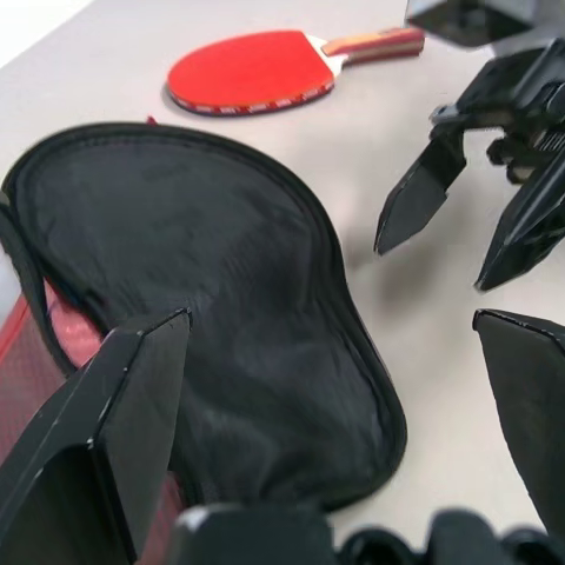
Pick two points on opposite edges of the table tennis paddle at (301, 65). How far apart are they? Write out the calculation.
Actual span: about 25.4 cm
Endpoints: (167, 88), (423, 45)
Apparent span = sqrt((423 - 167)^2 + (88 - 45)^2) = 260 px
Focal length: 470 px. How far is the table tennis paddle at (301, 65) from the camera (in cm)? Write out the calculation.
Distance from the camera = focal length * actual span / apparent span = 470 * 25.4 / 260 = 45.9 cm
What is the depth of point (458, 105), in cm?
22.3
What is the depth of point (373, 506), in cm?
20.7
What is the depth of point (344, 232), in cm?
31.2
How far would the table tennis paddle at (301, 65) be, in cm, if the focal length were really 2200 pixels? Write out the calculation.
Distance from the camera = focal length * actual span / apparent span = 2200 * 25.4 / 260 = 214.9 cm
